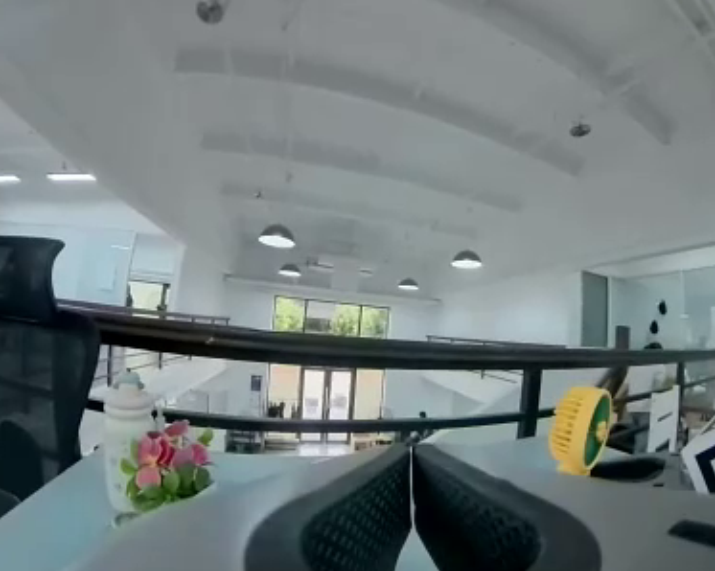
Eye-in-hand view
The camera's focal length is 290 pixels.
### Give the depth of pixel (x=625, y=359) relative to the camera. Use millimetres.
917

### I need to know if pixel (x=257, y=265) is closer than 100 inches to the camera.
no

